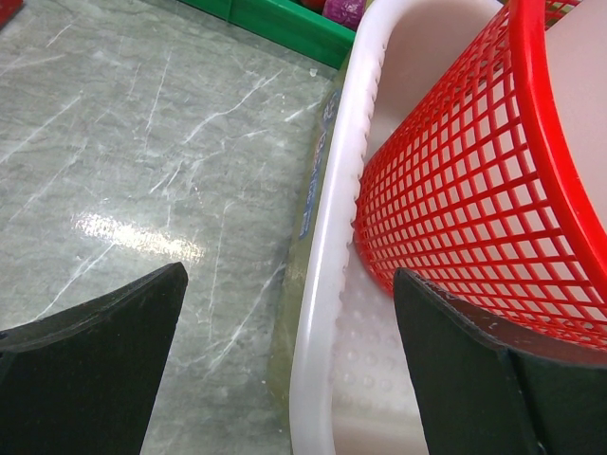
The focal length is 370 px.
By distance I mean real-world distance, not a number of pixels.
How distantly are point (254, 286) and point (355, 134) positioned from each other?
19.3 cm

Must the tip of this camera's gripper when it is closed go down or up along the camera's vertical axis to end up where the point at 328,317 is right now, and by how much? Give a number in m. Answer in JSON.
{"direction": "down", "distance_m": 0.021}

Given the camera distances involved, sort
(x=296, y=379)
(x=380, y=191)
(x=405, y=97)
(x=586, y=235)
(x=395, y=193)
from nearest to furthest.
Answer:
(x=586, y=235) < (x=296, y=379) < (x=395, y=193) < (x=380, y=191) < (x=405, y=97)

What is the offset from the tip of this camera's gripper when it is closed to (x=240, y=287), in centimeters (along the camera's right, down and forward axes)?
(-4.9, 3.4, 18.3)

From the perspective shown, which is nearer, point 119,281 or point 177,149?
point 119,281

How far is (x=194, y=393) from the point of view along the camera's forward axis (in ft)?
0.999

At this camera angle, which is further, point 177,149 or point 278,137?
point 278,137

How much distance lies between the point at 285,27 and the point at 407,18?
0.162 m

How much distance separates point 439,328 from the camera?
0.098m

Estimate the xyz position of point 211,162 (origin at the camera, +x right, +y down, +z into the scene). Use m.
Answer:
(-0.084, -0.063, 0.344)

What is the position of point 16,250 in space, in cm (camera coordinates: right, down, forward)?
(-22.0, 1.6, 28.3)

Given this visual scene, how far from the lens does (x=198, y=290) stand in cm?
32.0

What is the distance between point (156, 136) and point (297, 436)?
279mm

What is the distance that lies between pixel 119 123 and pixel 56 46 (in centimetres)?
8.5

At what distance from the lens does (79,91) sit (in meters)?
0.319

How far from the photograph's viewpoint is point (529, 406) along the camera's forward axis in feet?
0.197

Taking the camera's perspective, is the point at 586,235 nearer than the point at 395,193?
Yes

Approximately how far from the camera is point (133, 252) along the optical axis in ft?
1.015

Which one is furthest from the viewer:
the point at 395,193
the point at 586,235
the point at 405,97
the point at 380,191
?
the point at 405,97

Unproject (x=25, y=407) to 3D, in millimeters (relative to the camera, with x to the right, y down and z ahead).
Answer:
(-49, 32, 65)

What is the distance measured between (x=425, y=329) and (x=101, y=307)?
0.090 metres

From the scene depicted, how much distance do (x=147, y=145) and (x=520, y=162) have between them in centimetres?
29.4

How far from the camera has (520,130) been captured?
14.4 centimetres

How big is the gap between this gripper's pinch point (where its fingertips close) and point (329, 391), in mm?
57

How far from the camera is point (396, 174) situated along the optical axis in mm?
244

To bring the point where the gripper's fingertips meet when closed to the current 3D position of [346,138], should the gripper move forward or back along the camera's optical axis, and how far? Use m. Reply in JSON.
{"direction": "forward", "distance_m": 0.035}

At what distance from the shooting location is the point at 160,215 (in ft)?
1.056
